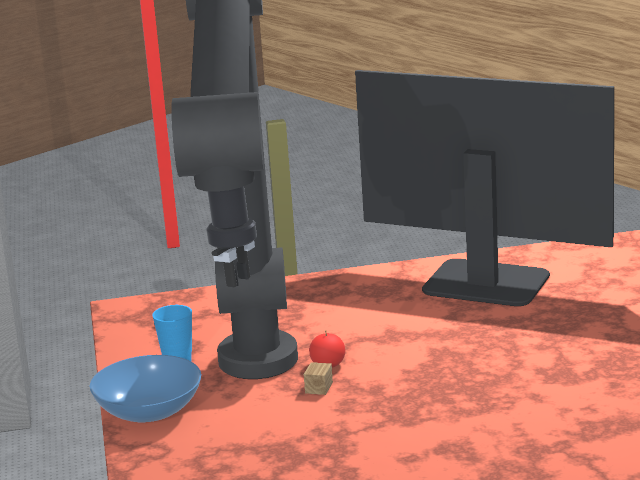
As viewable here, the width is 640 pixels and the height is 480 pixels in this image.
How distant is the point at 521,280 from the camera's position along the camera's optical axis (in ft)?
10.154

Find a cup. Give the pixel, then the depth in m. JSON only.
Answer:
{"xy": [174, 330], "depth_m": 2.819}

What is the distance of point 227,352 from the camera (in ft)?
9.285

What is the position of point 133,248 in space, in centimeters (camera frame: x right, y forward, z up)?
(-65.6, 558.4, -3.0)

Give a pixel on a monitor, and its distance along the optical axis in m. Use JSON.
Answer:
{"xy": [487, 170], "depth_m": 2.987}

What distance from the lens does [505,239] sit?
5440 mm

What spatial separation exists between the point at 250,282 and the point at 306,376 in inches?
7.45

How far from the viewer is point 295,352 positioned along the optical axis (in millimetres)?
2836

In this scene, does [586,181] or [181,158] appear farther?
[586,181]

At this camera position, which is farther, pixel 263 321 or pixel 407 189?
pixel 407 189

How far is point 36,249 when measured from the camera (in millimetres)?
5635

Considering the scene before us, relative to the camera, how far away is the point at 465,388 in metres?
2.720

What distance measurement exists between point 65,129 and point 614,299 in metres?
4.042

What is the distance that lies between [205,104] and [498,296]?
102.9 centimetres

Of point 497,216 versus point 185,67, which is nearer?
point 497,216

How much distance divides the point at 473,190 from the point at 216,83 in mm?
894

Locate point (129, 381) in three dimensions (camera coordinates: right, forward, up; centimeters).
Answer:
(-33.3, 277.3, -24.7)

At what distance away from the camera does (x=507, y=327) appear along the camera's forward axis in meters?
2.929

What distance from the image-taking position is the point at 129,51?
6781 millimetres
